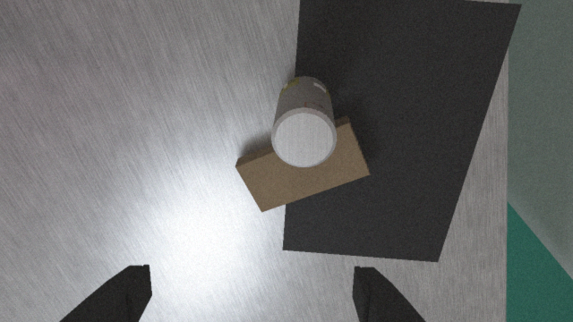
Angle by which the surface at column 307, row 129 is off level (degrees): 0 degrees
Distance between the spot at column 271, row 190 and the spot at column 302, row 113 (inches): 7.2 in
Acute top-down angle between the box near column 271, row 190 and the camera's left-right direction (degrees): 24 degrees
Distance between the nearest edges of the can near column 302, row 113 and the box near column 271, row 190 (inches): 0.3 in
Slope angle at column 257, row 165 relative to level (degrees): 1 degree
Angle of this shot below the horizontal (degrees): 62 degrees
